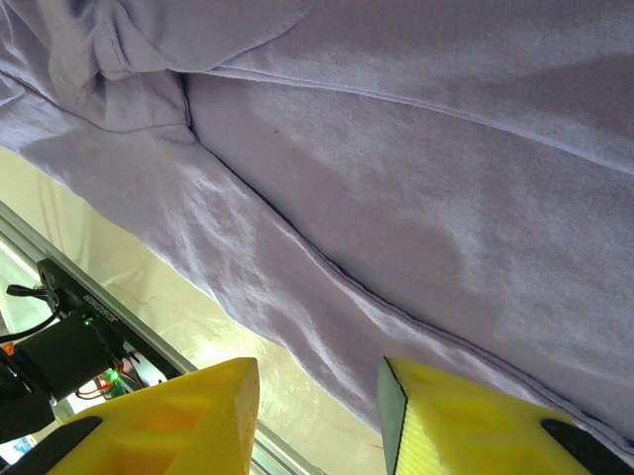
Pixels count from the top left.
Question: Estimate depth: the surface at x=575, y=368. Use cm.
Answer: That's 13.2 cm.

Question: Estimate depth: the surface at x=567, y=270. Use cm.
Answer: That's 12.1 cm.

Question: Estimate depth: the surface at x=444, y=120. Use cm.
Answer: That's 12.4 cm.

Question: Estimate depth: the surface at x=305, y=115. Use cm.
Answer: That's 15.3 cm.

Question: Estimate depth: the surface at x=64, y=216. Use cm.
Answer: That's 32.6 cm.

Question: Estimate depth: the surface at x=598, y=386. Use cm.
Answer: That's 13.0 cm.

